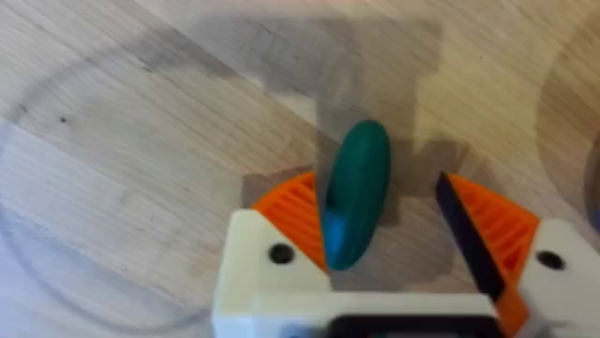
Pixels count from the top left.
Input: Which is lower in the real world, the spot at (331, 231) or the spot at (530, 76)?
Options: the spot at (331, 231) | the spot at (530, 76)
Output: the spot at (530, 76)
